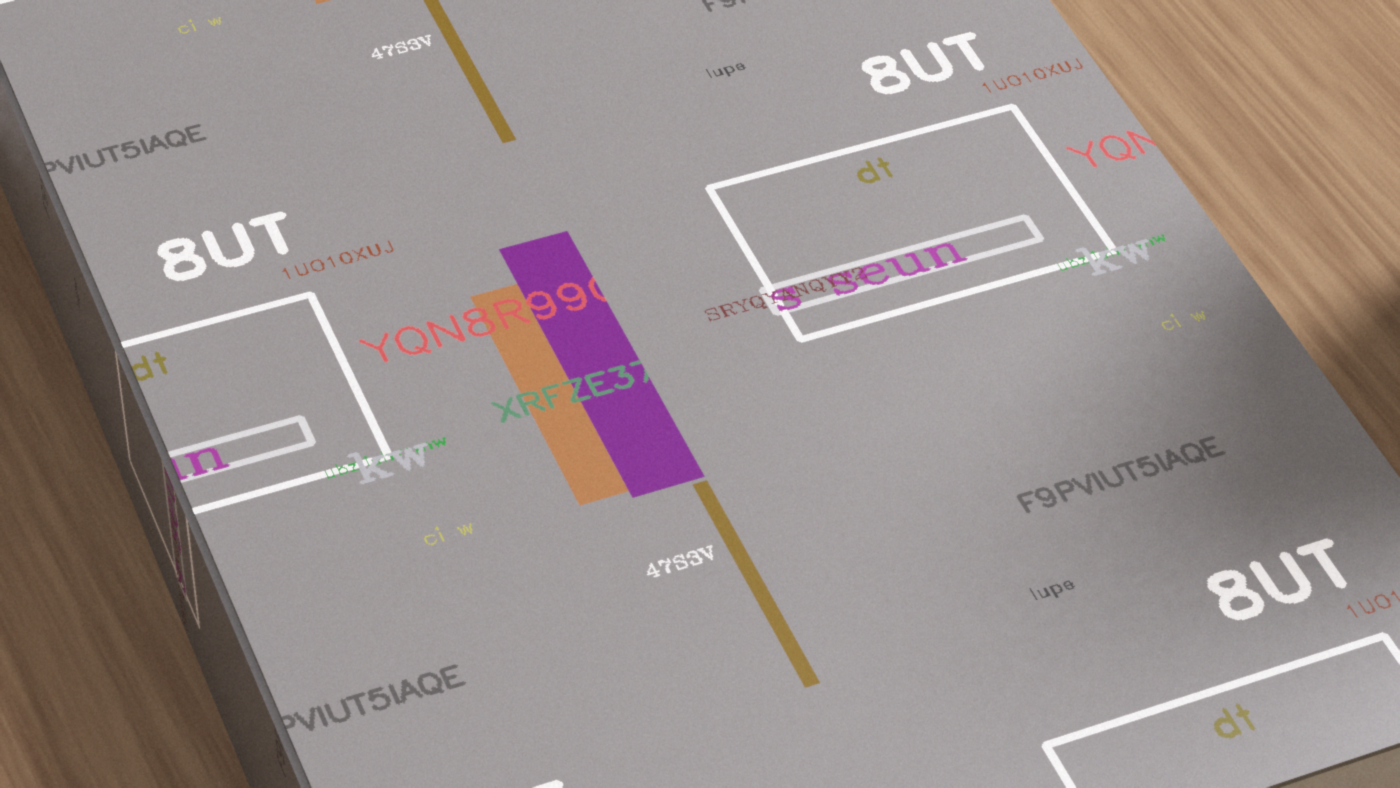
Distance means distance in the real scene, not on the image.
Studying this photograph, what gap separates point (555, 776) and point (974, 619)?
5.8cm

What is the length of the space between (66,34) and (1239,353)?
0.176m

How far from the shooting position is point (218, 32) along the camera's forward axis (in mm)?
531

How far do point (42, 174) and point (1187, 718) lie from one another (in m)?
0.180

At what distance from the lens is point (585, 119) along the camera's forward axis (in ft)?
1.708

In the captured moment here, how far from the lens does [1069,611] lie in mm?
459

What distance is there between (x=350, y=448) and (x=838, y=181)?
0.276ft

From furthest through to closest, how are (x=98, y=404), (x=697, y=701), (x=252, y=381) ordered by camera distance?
(x=98, y=404) > (x=252, y=381) > (x=697, y=701)

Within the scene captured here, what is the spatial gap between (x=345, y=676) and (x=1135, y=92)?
0.191 meters

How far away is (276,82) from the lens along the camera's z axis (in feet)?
1.720

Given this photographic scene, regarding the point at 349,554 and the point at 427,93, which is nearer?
the point at 349,554

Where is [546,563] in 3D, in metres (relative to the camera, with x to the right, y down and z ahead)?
(-0.020, 0.022, 0.463)

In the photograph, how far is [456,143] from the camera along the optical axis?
51.6 cm

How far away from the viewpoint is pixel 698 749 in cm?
44.3

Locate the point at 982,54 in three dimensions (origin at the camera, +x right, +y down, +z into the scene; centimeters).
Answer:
(4.1, -5.0, 53.3)

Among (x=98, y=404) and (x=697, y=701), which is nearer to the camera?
(x=697, y=701)

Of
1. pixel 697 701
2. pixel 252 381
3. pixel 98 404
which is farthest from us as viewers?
pixel 98 404

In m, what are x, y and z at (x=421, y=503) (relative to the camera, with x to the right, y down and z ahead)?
(-0.036, 0.014, 0.469)

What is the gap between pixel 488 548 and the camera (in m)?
0.464

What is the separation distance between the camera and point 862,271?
0.501m

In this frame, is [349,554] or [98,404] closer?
[349,554]

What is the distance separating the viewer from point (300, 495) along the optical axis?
46.9 centimetres

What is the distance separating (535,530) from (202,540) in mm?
43
